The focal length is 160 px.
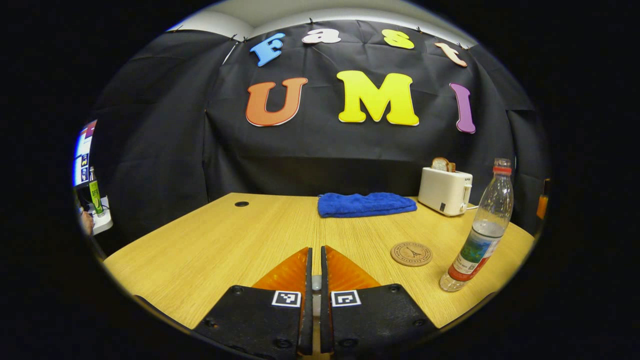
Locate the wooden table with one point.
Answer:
(210, 250)

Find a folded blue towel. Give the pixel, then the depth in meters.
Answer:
[366,203], 0.487 meters

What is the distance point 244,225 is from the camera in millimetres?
369

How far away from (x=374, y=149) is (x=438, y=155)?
0.974 feet

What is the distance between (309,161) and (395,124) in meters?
0.387

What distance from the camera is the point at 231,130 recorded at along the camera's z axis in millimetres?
646

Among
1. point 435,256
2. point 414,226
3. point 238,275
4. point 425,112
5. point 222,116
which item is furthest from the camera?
point 222,116

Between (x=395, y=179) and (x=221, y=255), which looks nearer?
(x=221, y=255)

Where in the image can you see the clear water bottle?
[480, 235]

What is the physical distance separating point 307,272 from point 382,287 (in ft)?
0.177

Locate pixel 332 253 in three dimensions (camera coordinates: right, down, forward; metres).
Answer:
(0.013, 0.070, 0.128)

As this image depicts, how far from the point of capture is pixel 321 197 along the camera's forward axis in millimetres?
553

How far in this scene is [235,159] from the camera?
0.670m

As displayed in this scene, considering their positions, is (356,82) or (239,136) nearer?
(356,82)

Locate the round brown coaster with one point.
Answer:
(411, 254)

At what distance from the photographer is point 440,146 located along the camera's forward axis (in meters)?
0.519

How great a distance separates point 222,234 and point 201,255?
0.097 meters

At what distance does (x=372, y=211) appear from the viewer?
0.457m

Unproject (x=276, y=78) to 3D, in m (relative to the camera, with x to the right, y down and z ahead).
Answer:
(-0.206, -0.587, 0.612)

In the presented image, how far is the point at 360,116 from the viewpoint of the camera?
565 millimetres

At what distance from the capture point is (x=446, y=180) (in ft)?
1.258
